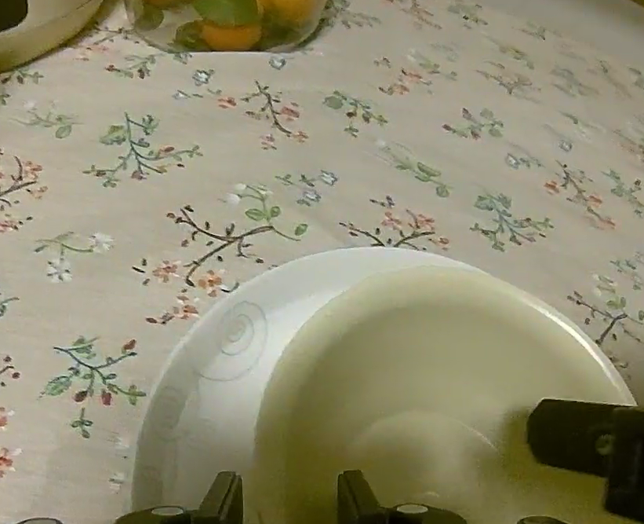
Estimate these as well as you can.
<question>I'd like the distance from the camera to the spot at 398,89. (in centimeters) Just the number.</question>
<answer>35.7</answer>
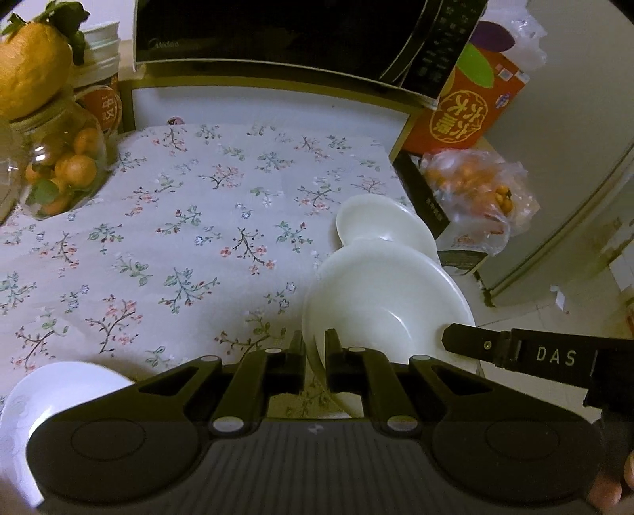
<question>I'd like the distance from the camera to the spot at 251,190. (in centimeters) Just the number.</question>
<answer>32.6</answer>
